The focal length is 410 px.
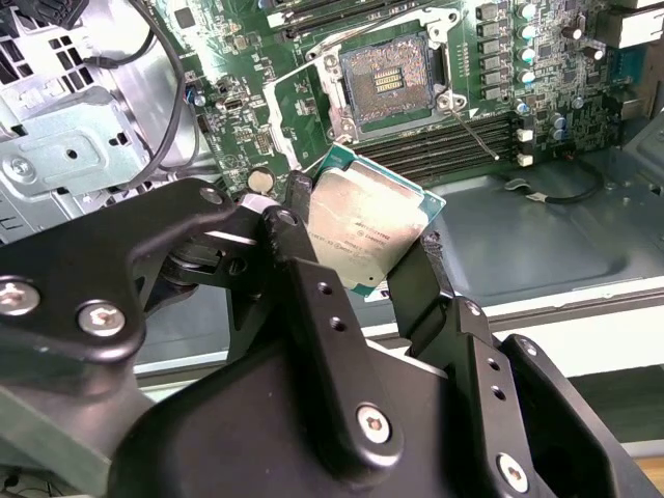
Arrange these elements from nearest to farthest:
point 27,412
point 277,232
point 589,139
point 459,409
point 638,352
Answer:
point 27,412 → point 459,409 → point 277,232 → point 638,352 → point 589,139

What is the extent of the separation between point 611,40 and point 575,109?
5.2 cm

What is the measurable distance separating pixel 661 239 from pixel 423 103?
0.17m

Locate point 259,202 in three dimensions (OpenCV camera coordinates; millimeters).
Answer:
(-22, -14, 127)

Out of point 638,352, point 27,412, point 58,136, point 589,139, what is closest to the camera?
point 27,412

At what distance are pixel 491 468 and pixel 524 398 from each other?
4.5 centimetres

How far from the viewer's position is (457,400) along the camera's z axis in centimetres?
8.8

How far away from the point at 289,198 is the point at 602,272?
0.19 metres

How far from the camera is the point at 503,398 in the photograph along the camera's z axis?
0.09m

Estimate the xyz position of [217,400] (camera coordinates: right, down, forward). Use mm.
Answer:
(-17, 23, 62)

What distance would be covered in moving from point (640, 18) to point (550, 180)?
0.11 meters

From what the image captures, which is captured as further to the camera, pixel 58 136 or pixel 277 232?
pixel 58 136

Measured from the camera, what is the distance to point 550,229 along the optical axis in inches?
10.33

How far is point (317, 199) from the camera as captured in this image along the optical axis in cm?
14.0

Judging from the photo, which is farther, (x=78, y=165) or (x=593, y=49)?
(x=593, y=49)

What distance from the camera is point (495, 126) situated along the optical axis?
301mm

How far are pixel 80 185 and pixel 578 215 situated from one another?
1.031ft

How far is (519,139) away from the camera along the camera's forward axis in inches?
11.62

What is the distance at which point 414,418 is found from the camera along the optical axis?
0.08 metres

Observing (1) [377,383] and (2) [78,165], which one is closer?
(1) [377,383]

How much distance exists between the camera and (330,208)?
14.1 cm

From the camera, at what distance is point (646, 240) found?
0.749 ft

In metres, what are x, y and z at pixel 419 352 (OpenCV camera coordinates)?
(0.026, 0.031, 0.122)
